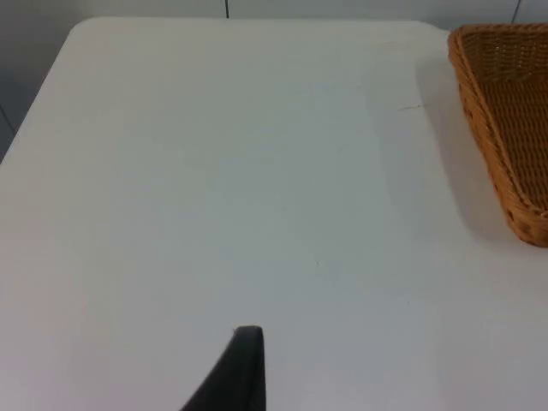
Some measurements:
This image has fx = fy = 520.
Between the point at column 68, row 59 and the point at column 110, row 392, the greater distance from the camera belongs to the point at column 68, row 59.
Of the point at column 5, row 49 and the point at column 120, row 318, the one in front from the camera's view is the point at column 120, row 318.
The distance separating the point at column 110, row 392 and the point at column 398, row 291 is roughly 24.8 cm.
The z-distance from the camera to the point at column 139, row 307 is 44.5 cm.
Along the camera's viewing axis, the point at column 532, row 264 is 48.0 cm out.
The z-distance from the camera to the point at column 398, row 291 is 45.8 cm.
